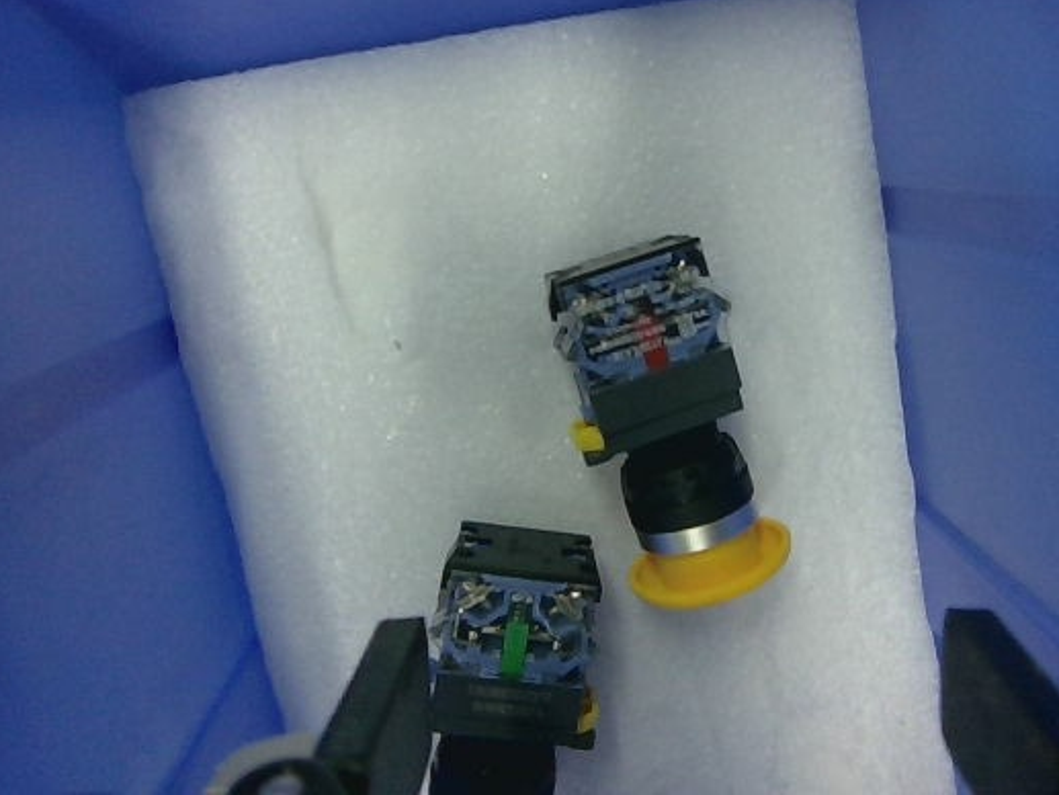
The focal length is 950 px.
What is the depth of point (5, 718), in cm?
15.3
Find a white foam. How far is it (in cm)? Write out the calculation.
Position in the image: (361, 212)
Endpoints: (221, 475), (896, 385)
Span in the image = √((896 - 221)² + (475 - 385)²) = 681 px
Real span ≈ 17.1 cm
Distance = focal length · real span / span in the image = 950 · 17.1 / 681 = 23.9 cm
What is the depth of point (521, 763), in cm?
22.6
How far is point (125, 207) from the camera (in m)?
0.221
